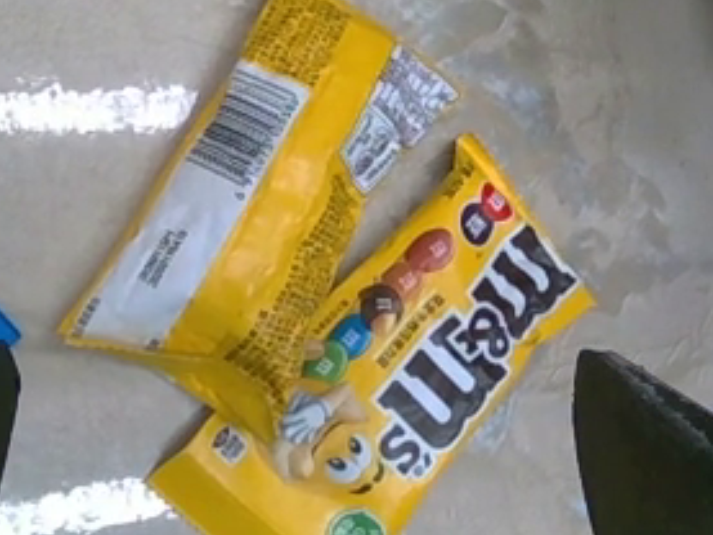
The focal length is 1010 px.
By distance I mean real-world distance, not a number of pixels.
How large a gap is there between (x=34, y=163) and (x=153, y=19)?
0.049 meters

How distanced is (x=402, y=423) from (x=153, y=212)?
0.293 feet

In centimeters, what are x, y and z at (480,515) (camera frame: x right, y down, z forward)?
(3.7, 7.5, 31.0)

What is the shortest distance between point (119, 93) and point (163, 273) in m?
0.050

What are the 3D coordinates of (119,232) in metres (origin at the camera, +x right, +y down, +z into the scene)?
(-0.061, -0.009, 0.258)

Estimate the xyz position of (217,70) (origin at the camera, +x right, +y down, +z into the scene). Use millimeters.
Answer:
(-38, -53, 269)

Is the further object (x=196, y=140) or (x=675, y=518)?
(x=196, y=140)

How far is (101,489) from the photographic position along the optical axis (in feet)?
0.846

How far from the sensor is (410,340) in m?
0.279

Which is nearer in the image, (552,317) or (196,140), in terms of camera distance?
(196,140)

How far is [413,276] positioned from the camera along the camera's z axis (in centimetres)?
27.9

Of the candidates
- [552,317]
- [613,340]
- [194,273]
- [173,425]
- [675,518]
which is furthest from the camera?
[613,340]

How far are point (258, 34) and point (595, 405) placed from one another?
15.7 centimetres

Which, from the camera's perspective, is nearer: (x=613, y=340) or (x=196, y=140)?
(x=196, y=140)

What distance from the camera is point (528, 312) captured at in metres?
0.296

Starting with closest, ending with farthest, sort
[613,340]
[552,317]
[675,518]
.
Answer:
[675,518]
[552,317]
[613,340]

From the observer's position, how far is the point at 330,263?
266mm

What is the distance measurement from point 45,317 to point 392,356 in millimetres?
92

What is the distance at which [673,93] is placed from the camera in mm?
342

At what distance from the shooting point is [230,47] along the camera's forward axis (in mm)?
270

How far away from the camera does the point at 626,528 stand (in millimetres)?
123

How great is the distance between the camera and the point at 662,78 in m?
0.340

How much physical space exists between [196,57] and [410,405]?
0.111 metres
